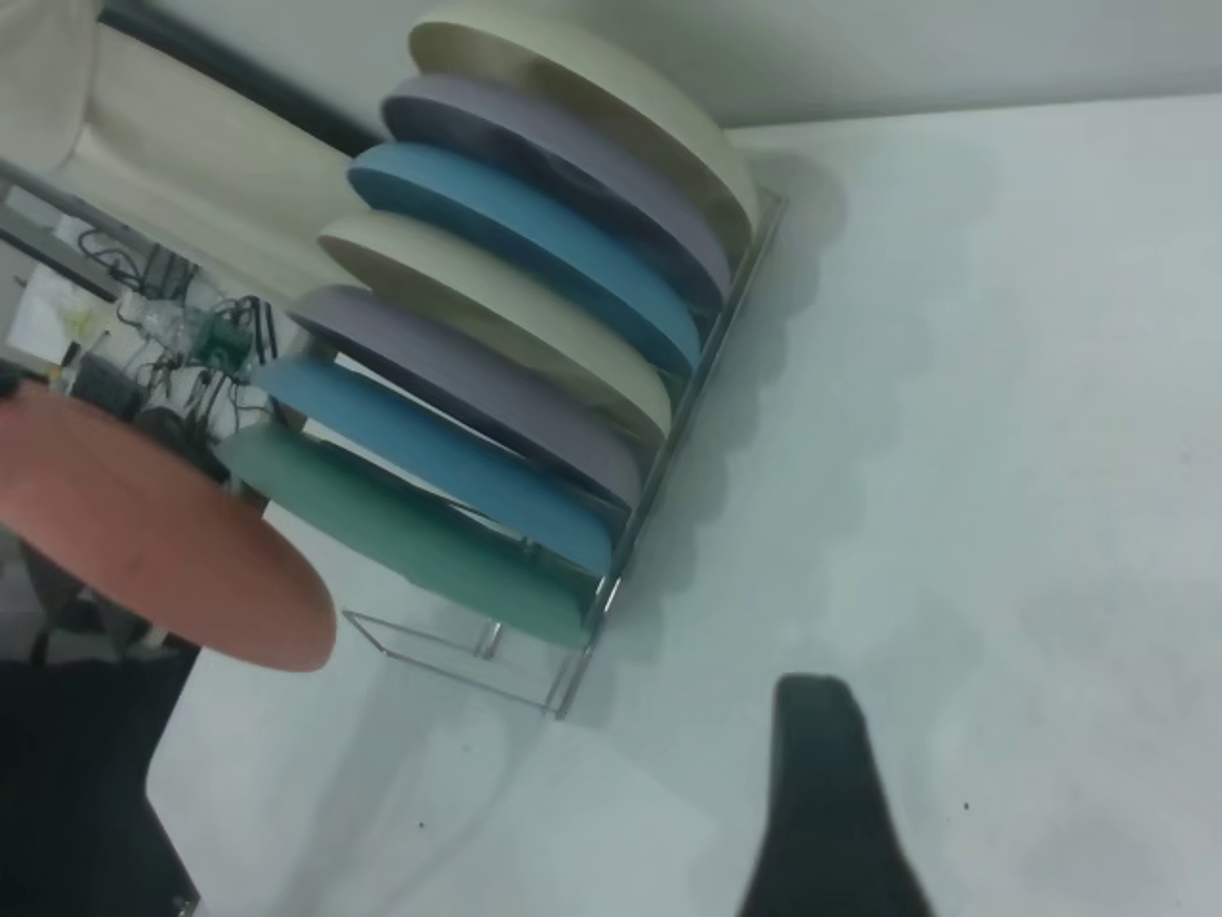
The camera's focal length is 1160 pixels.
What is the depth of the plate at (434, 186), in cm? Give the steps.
Physical size ≈ 16.3 cm
Edges: (368, 151), (697, 334)
Size in the image = √((697 - 368)² + (334 - 151)²) = 376 px
Depth = focal length · physical size / size in the image = 1160 · 16.3 / 376 = 50.3 cm
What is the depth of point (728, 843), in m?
0.484
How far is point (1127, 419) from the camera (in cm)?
42.0
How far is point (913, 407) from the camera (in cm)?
49.6
